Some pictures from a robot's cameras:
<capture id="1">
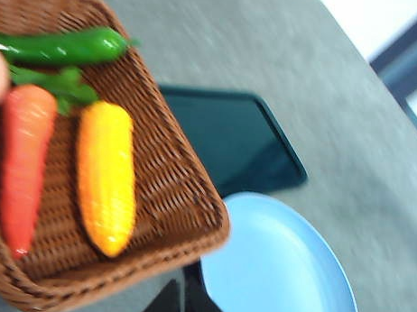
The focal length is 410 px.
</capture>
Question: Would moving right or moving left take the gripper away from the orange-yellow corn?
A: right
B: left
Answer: A: right

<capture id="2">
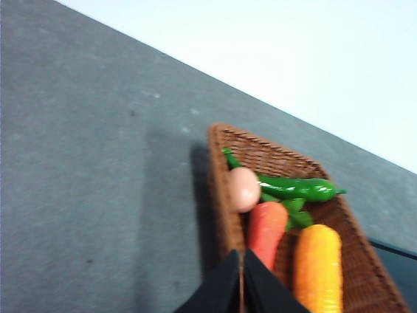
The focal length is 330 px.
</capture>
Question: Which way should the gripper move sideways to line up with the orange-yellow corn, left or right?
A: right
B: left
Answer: A: right

